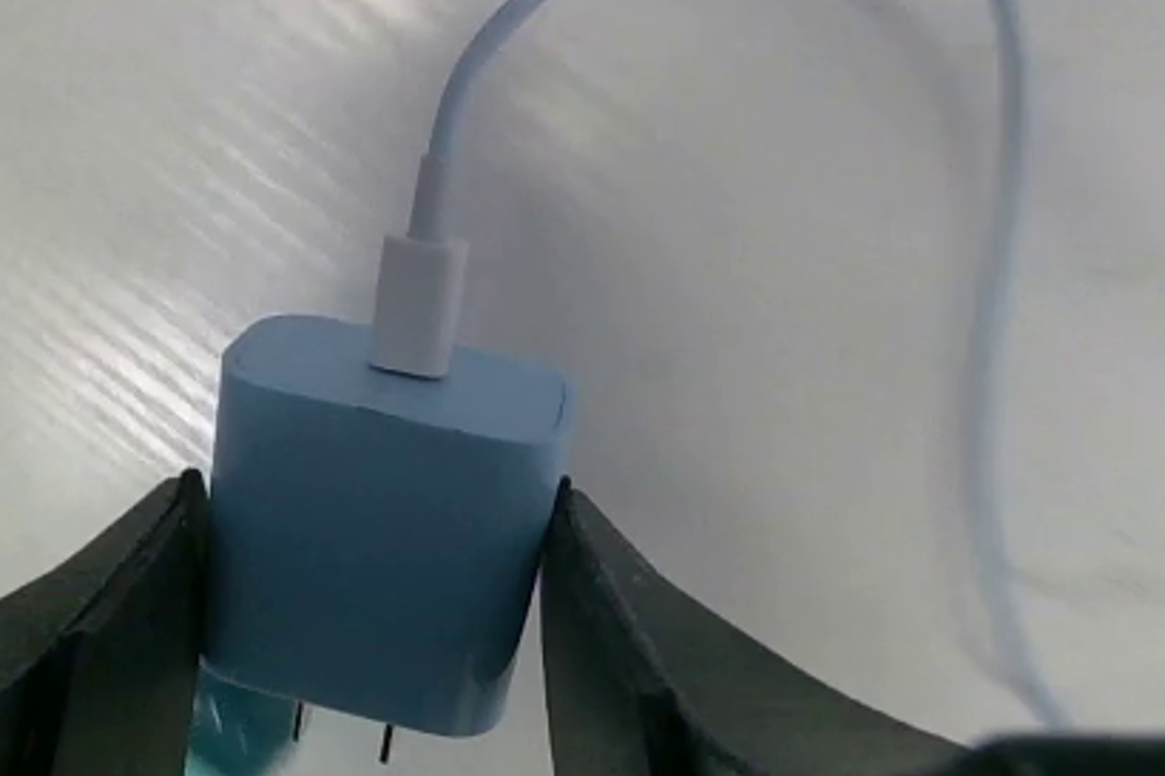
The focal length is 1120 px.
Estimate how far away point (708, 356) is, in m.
0.224
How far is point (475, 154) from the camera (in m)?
0.214
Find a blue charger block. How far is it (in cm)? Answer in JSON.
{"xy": [382, 498], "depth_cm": 12.8}
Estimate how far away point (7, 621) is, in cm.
9.5
